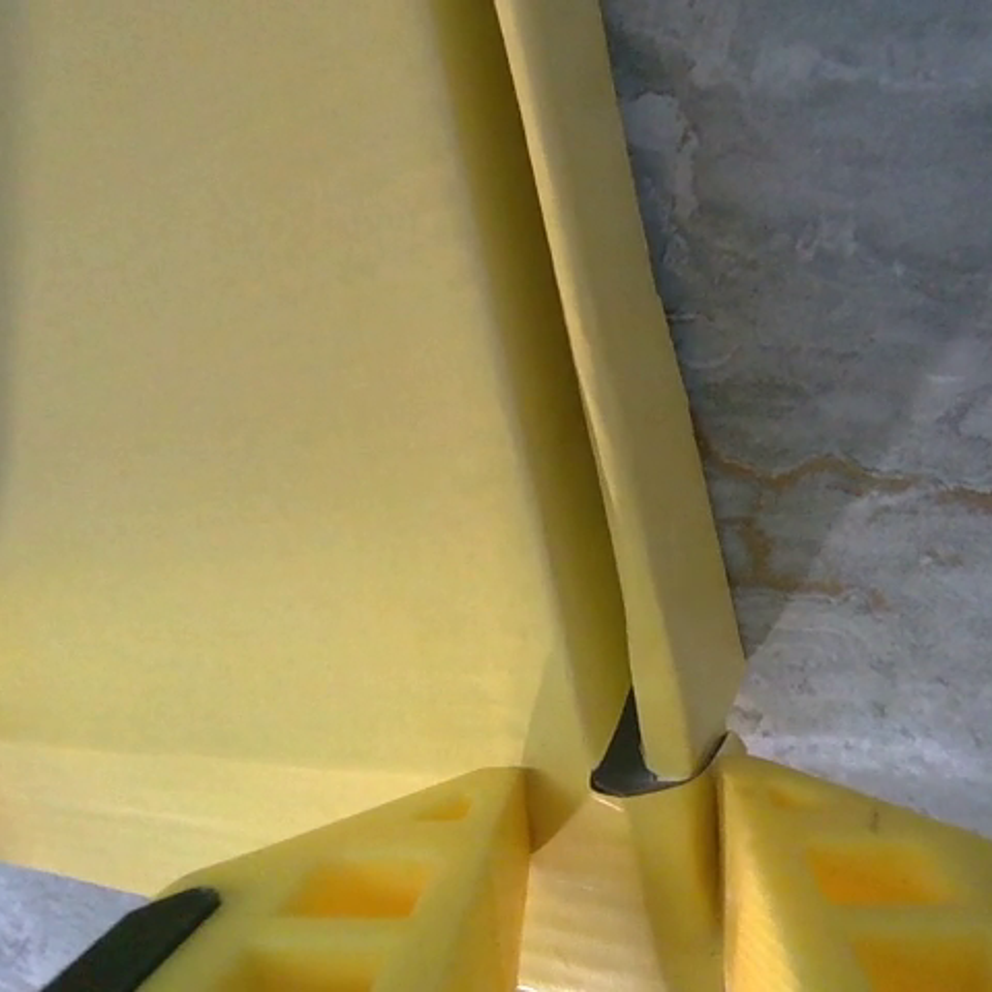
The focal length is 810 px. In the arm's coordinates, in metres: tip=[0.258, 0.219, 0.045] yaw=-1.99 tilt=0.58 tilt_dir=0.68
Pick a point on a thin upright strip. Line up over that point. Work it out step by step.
Thin upright strip: pixel (618, 414)
Going straight down, the gripper lands at: (619, 802)
Offset right in the picture ≈ -0.001 m
Offset up in the picture ≈ 0.044 m
Picture right, in the arm's axes = (cos(yaw), sin(yaw)) = (cos(-1.99), sin(-1.99)) = (-0.407, -0.913)
Picture up, in the arm's axes = (-sin(yaw), cos(yaw)) = (0.913, -0.407)
Move = offset right * picture right + offset up * picture up = -0.001 * (-0.407, -0.913) + 0.044 * (0.913, -0.407) = (0.041, -0.017) m
New position = tip + move = (0.258, 0.219) + (0.041, -0.017) = (0.299, 0.202) m
Length of the move = sqrt(0.041^2 + (-0.017)^2) = 0.044 m
Already lined up (within 0.02 m)? 0.044 >= 0.02, so no
